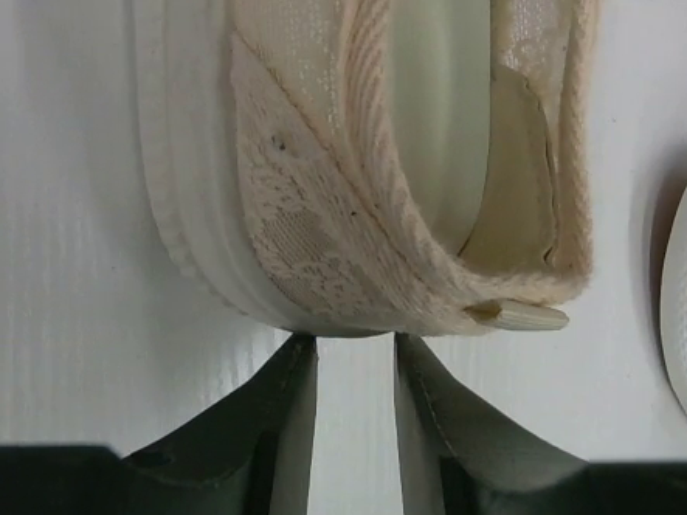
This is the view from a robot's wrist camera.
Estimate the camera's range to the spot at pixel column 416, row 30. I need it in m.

~0.123 m

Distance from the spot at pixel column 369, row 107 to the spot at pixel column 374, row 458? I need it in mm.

~134 mm

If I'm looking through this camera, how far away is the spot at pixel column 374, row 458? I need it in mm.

~194 mm

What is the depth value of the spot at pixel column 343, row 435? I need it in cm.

~18.7 cm

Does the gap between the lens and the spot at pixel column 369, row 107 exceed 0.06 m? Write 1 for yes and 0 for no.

1

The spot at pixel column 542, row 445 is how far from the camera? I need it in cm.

~7.7 cm

